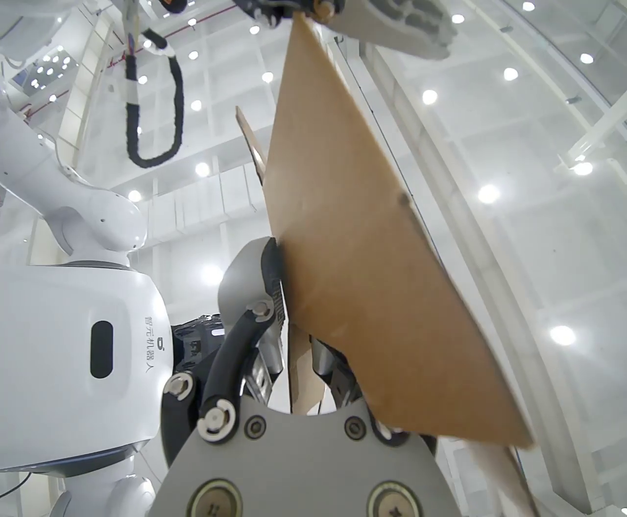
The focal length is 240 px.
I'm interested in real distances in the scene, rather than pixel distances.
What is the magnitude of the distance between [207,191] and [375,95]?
14.235 feet

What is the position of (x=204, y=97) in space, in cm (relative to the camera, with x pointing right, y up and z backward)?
(-240.2, 399.6, -540.1)

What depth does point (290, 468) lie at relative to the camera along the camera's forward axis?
5.1 centimetres

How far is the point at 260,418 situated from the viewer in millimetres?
61

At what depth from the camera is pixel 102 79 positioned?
5.367 metres

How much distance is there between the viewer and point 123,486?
0.302 m

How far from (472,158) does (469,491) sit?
4998 mm

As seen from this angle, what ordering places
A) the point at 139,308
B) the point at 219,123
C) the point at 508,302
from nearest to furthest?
the point at 139,308 → the point at 508,302 → the point at 219,123

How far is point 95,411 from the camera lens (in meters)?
0.256

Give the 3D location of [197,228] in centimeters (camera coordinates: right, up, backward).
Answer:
(-239.5, 81.0, -515.5)

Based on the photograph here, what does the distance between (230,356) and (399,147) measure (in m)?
5.741

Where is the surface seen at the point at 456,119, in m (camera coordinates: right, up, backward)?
(2.784, 2.677, -4.134)

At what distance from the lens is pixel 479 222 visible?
386.7 centimetres

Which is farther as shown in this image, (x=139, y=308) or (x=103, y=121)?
(x=103, y=121)

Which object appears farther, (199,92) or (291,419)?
(199,92)

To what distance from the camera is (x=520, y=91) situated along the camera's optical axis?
11.239 ft

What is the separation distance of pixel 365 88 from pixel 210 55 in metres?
3.957

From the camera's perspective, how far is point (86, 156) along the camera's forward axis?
17.395 ft

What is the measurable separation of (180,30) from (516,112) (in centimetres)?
778.0

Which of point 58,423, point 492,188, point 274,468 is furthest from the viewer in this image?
point 492,188

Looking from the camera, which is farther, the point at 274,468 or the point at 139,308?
the point at 139,308

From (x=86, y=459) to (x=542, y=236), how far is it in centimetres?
502.3

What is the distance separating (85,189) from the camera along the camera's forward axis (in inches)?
14.71
